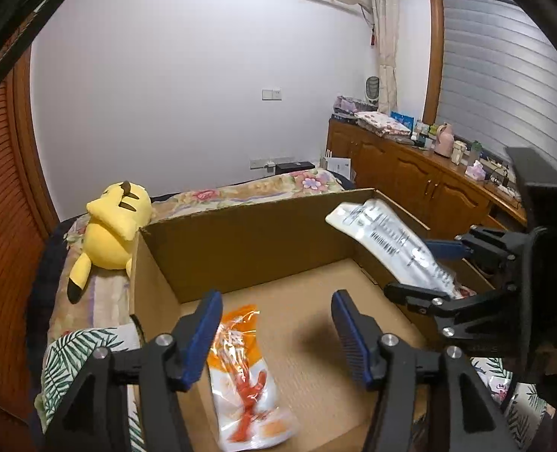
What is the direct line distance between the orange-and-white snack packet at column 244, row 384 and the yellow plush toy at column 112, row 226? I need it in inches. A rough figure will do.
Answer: ~25 in
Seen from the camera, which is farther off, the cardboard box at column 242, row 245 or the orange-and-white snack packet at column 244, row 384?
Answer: My answer is the cardboard box.
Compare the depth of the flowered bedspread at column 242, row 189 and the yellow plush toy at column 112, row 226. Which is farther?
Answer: The flowered bedspread, I'd say.
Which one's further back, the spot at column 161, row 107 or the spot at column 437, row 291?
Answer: The spot at column 161, row 107 is the more distant one.
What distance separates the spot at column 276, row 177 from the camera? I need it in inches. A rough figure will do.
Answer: Around 47 in.
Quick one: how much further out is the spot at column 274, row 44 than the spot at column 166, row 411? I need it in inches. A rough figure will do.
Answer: Roughly 54 in farther from the camera.
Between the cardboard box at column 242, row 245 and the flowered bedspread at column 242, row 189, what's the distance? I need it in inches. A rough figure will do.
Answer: The distance is about 35 in.
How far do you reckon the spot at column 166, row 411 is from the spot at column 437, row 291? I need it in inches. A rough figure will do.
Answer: Roughly 7 in.
